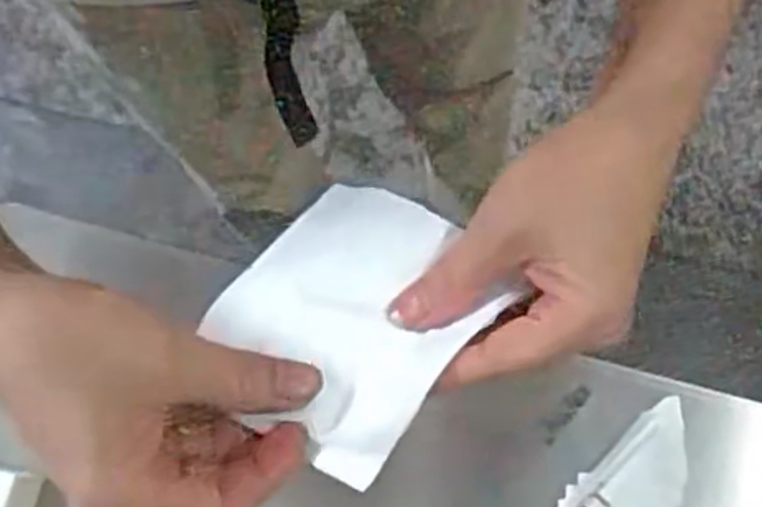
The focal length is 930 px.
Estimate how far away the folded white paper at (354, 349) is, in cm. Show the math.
Edge pixels: (429, 209), (253, 428)
Actual size ≈ 11.4 cm
Size in the image = √((429 - 253)² + (428 - 209)²) = 281 px
Depth = focal length × actual size / size in the image = 930 × 11.4 / 281 = 37.7 cm
